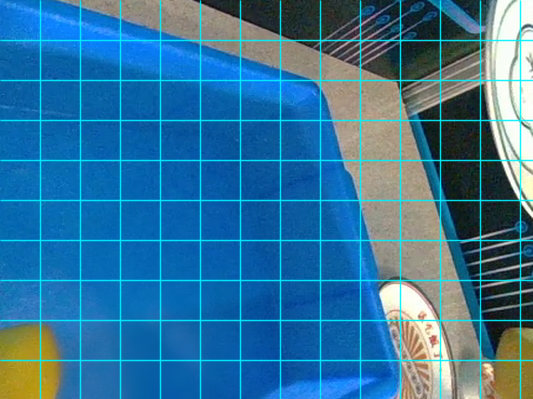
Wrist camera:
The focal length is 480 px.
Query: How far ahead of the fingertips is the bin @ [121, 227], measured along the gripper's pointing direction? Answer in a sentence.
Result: Ignoring sideways offset, the bin @ [121, 227] is ahead of the fingertips along the approach axis by 20.2 cm.
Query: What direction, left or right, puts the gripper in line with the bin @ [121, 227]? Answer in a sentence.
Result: From the hand's current position, the bin @ [121, 227] is to the left.
